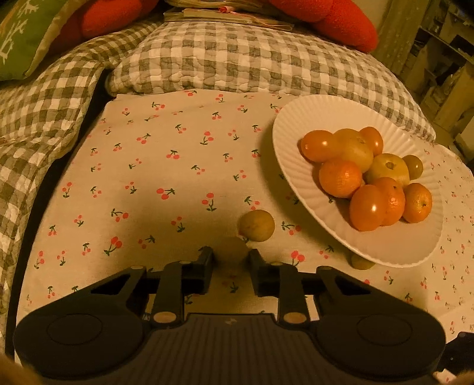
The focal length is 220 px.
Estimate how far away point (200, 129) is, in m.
0.227
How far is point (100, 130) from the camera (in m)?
0.222
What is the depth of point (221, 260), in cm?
14.7
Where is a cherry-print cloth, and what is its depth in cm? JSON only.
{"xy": [162, 179], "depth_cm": 19.5}
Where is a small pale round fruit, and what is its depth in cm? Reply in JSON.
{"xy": [257, 224], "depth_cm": 15.9}
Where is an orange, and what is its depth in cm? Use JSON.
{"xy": [389, 186], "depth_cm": 14.7}
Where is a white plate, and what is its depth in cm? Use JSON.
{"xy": [400, 245], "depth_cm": 14.2}
